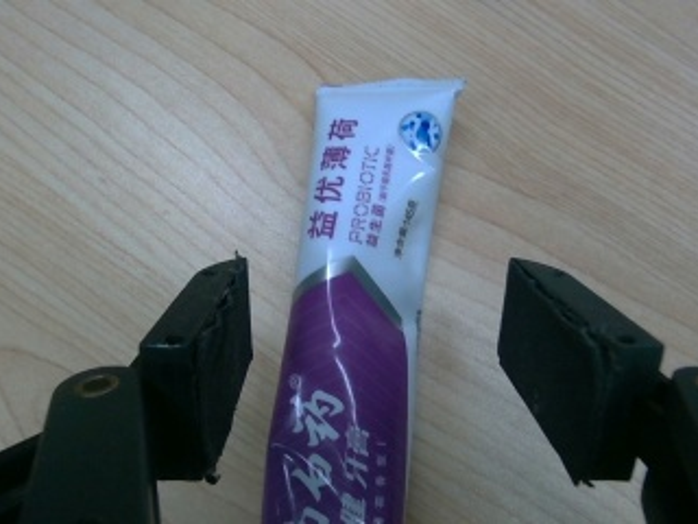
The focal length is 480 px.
In this picture, how far from the camera is the toothpaste tube seen at 363,287?
a) 120 millimeters b) 69 millimeters
=> a) 120 millimeters
Depth to the point at 648,420, please.
a) 69 millimeters b) 41 millimeters
=> a) 69 millimeters
Is the point at 668,66 located more distant from the camera compared to the point at 456,306?
a) Yes b) No
=> a) Yes
Straight-line distance, the point at 441,239 to the toothpaste tube seen at 363,287?
a) 38 millimeters b) 19 millimeters c) 75 millimeters d) 9 millimeters
=> a) 38 millimeters
